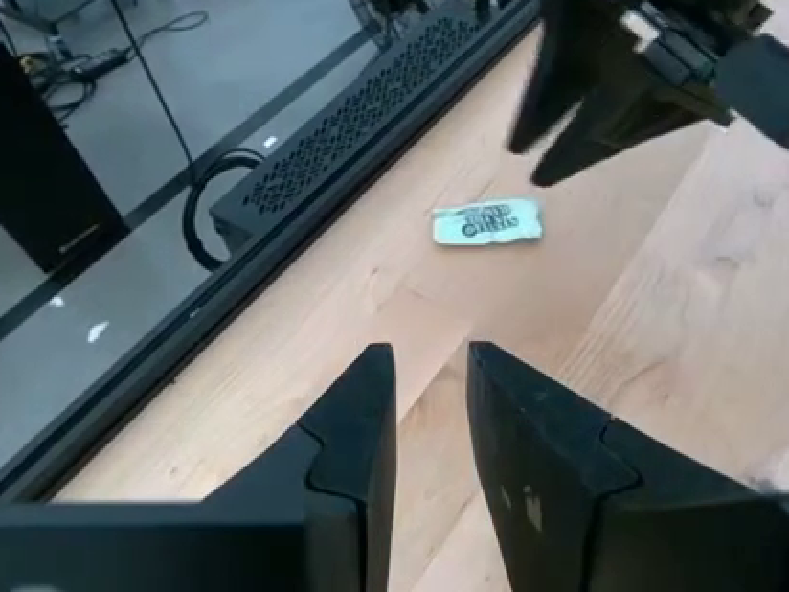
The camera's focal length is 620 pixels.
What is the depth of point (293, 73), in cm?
209.0
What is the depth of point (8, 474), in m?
0.28
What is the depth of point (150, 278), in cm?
150.8
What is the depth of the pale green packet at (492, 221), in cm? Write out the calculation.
True span ≈ 6.0 cm
Edge pixels: (434, 228), (539, 217)
Span in the image = √((539 − 434)² + (228 − 217)²) = 106 px
Distance from the camera = focal length × true span ÷ span in the image = 620 × 6.0 ÷ 106 = 35.1 cm
